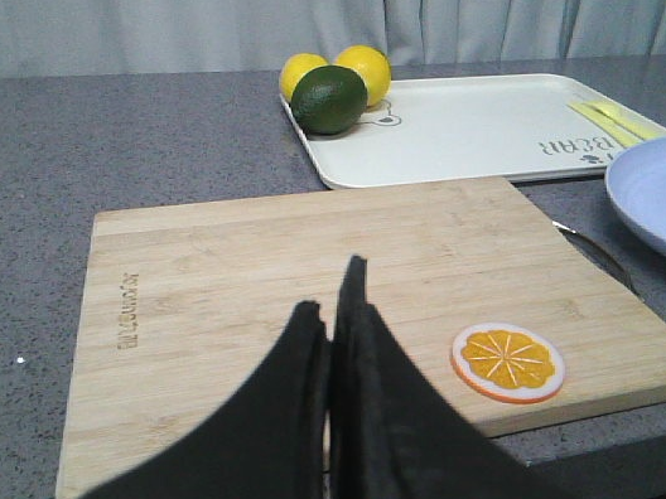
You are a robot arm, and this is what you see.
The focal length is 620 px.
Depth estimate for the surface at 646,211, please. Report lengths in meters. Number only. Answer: 0.490
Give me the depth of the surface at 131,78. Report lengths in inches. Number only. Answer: 30.3
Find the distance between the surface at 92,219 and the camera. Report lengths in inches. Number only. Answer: 18.8
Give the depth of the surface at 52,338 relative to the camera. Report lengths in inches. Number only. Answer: 14.4
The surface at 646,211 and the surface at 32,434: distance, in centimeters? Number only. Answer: 44.9
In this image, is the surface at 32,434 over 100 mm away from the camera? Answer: yes
